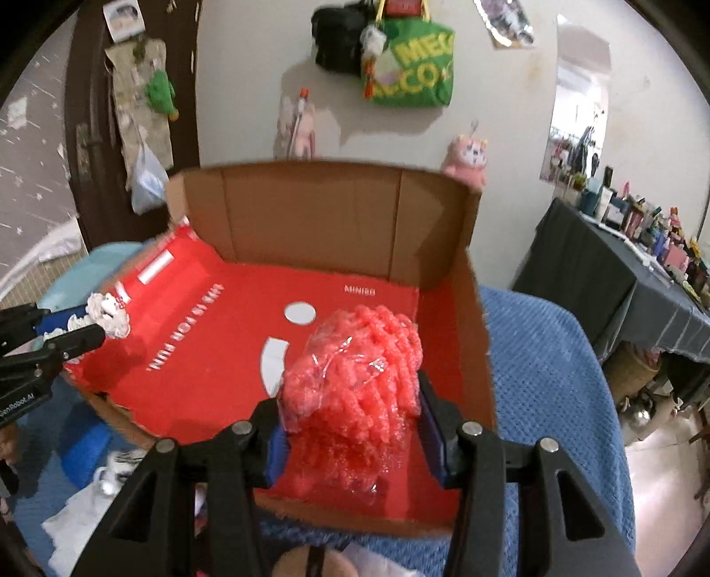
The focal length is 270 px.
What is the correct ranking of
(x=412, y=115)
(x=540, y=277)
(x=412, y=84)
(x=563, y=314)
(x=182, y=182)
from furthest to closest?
(x=540, y=277)
(x=412, y=115)
(x=412, y=84)
(x=563, y=314)
(x=182, y=182)

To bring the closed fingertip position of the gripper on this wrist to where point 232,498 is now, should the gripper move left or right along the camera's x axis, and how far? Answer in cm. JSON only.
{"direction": "left", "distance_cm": 3.0}

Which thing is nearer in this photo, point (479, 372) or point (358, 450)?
point (358, 450)

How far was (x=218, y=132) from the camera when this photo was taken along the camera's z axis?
1.096 meters

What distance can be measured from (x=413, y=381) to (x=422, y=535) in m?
0.086

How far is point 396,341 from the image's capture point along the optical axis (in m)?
0.105

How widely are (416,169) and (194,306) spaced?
0.282 metres

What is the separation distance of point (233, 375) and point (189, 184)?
0.258 metres

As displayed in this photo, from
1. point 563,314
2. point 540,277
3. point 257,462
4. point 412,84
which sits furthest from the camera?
point 540,277

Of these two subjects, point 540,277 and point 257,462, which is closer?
point 257,462

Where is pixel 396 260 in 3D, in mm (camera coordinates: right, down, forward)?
(46, -53, 301)

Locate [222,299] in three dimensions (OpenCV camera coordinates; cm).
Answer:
(-15.4, -1.0, 28.7)

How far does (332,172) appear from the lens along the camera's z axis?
25.3 centimetres

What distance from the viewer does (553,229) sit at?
89.0 cm

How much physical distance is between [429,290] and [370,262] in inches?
3.01

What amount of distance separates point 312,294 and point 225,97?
54.78 inches

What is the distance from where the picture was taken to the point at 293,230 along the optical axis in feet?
1.001

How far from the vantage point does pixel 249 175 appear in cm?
26.7

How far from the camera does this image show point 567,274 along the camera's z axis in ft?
2.525

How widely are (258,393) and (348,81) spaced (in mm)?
1197

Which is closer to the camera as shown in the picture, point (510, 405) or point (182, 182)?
point (510, 405)

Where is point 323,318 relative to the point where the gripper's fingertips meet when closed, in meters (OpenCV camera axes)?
(-0.033, -0.026, 0.144)

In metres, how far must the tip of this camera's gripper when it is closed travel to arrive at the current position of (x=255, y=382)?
0.118

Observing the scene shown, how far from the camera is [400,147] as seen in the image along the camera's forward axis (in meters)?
0.987

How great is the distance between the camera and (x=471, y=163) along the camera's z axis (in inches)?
34.28

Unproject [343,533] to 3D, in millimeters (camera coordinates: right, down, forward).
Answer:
(-7, 141, 127)

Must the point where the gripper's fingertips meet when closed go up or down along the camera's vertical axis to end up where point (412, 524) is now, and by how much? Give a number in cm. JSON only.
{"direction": "down", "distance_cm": 8.8}
